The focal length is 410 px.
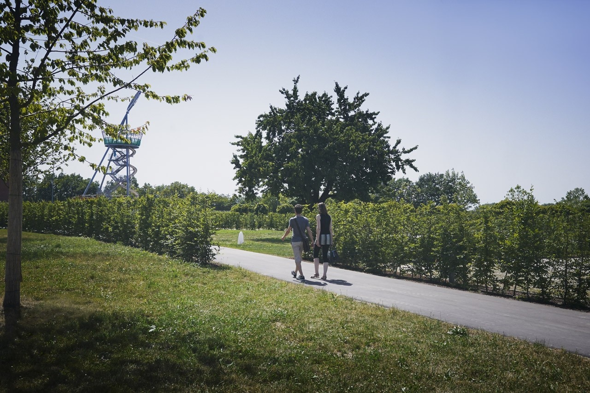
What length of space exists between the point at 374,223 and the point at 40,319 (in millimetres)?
9406

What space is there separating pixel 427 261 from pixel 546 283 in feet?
9.78

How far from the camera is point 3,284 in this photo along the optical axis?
8047mm

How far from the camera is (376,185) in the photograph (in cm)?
3594

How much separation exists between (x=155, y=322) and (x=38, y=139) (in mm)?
3264

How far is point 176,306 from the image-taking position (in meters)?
6.89

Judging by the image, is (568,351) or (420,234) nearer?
(568,351)

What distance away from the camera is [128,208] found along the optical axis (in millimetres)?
20062

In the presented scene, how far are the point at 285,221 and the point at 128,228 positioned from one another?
28.3 metres

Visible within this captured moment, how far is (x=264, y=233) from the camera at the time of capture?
126 ft

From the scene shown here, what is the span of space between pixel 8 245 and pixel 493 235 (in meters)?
9.43

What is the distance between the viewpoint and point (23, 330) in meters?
5.34

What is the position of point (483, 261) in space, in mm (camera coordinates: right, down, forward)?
(4375, 1517, 9594)

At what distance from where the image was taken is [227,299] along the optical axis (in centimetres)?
759

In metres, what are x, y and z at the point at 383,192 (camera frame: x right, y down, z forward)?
(9.69, -0.45, 45.19)

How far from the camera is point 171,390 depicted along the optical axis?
3.88 meters

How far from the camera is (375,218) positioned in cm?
1302

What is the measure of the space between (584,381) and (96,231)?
2360 centimetres

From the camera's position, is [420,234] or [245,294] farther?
[420,234]

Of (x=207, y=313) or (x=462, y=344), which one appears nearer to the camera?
(x=462, y=344)

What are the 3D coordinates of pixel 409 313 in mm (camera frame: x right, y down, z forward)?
(1972, 2016, 7156)

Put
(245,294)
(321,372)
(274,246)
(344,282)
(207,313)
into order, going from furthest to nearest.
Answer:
1. (274,246)
2. (344,282)
3. (245,294)
4. (207,313)
5. (321,372)

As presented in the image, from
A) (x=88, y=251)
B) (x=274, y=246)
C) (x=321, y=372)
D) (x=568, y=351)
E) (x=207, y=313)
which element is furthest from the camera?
(x=274, y=246)
